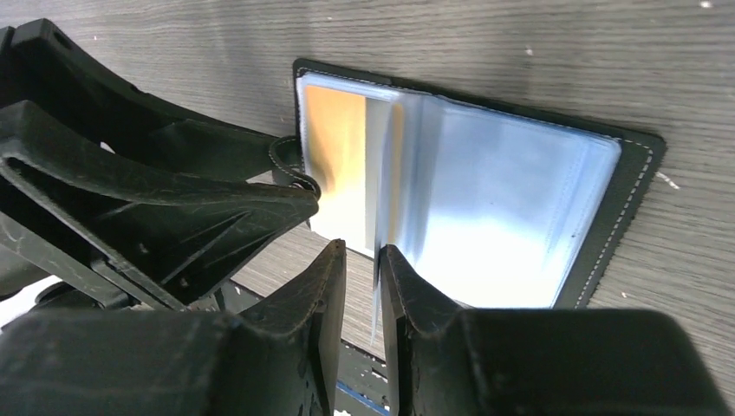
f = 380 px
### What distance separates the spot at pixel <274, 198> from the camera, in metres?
Approximately 0.171 m.

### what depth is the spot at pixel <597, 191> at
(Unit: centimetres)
13.0 cm, roughly.

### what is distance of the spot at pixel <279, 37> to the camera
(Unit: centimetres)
18.8 cm, roughly.

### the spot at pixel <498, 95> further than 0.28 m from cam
No.

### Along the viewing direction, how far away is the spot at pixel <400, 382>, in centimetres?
That's 7.7 cm.

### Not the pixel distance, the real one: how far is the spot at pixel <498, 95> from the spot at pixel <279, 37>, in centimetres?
It comes to 11.4 cm.

